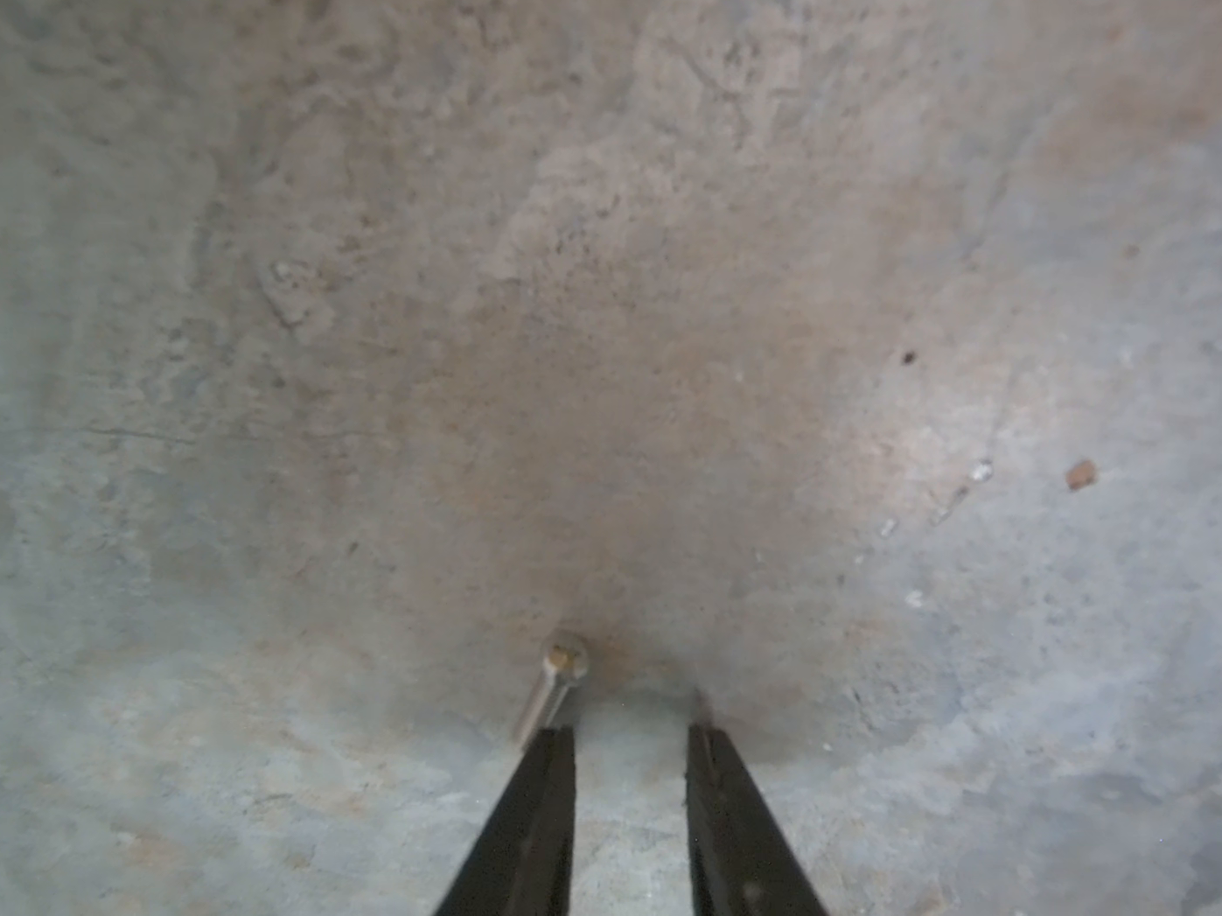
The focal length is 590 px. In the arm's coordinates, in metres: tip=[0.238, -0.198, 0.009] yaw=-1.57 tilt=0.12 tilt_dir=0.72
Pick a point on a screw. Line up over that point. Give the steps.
Screw: at (566, 651)
Going straight down, the gripper lands at: (638, 741)
Error right in the picture ≈ -0.012 m
Error up in the picture ≈ 0.016 m
Picture right, in the arm's axes = (cos(yaw), sin(yaw)) = (cos(-1.57), sin(-1.57)) = (0.001, -1.000)
Picture up, in the arm's axes = (-sin(yaw), cos(yaw)) = (1.000, 0.001)
Move = error right * picture right + error up * picture up = -0.012 * (0.001, -1.000) + 0.016 * (1.000, 0.001) = (0.016, 0.012) m
Goal = tip + move = (0.238, -0.198) + (0.016, 0.012) = (0.254, -0.186) m
Length of the move = sqrt(0.016^2 + 0.012^2) = 0.02000 m
Lined up already (within 0.02 m)? 0.02000 >= 0.02, so no
